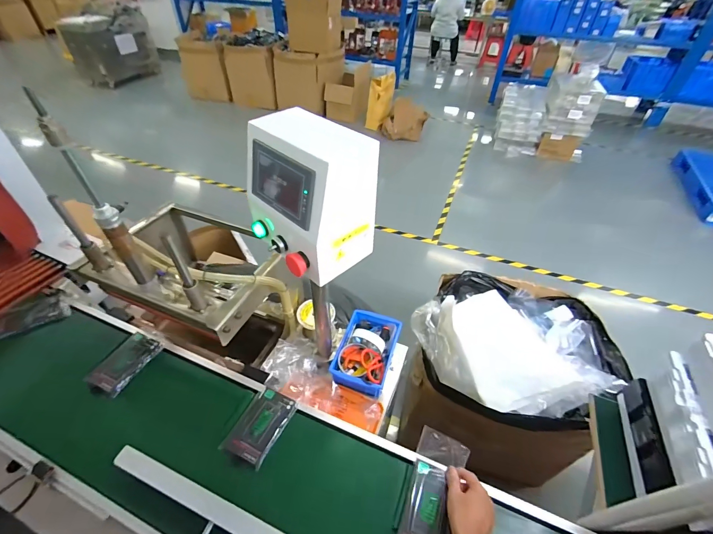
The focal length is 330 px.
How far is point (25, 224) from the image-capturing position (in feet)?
3.287

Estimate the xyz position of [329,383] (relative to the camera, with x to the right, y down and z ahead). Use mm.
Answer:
(-64, 277, 786)

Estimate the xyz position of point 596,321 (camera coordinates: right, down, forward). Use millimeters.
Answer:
(792, 181, 1091)

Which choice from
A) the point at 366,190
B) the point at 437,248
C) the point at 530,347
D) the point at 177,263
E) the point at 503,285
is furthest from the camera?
the point at 437,248

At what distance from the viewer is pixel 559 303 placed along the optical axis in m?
1.206

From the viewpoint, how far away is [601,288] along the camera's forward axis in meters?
1.905

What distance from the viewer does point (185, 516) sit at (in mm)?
559

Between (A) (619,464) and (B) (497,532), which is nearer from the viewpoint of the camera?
(B) (497,532)

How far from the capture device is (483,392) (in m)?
0.930

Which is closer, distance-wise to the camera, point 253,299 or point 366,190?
point 366,190

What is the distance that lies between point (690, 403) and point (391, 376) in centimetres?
55.6

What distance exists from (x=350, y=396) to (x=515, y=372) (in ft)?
1.656

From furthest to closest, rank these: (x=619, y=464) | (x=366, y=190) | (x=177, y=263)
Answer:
(x=619, y=464) → (x=177, y=263) → (x=366, y=190)

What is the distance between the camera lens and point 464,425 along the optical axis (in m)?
1.066

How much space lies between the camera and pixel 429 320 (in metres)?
1.043

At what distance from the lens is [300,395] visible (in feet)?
2.345

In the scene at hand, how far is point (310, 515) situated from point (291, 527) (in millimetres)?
48

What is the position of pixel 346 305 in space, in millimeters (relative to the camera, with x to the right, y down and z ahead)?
(-41, 159, 1370)

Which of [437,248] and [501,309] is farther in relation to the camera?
[437,248]

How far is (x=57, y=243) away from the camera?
0.965 meters

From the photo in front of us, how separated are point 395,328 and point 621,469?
1.792ft

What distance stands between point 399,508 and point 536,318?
0.863m

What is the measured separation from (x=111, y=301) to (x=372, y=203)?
101.2 cm
